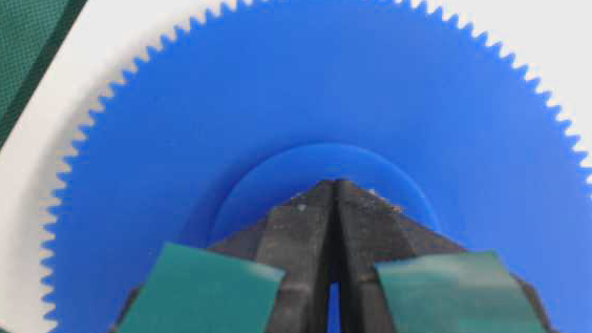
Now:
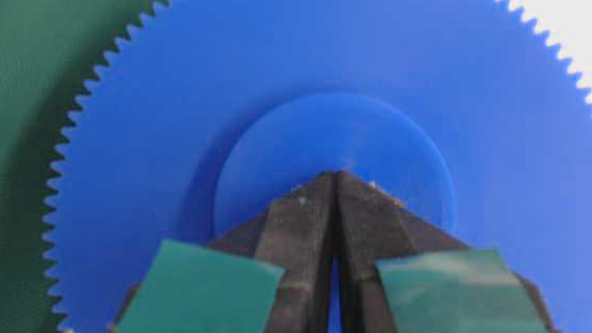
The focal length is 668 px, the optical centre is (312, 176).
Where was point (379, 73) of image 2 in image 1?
out of view
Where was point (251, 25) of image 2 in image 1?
out of view
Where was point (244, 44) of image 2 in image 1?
out of view
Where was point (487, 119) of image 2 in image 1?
out of view
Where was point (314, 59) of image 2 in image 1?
out of view
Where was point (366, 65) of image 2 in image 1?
out of view
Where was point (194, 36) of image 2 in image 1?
out of view
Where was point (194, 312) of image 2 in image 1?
on the gripper
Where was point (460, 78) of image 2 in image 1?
out of view
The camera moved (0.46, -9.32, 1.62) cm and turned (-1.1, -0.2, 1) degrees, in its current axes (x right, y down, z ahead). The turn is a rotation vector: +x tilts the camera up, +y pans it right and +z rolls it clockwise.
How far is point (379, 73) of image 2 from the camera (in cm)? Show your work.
Match in image 1: out of view, so can't triangulate
Estimated depth ≈ 14.5 cm
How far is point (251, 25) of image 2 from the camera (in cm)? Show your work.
Match in image 1: out of view, so can't triangulate
Estimated depth ≈ 14.1 cm
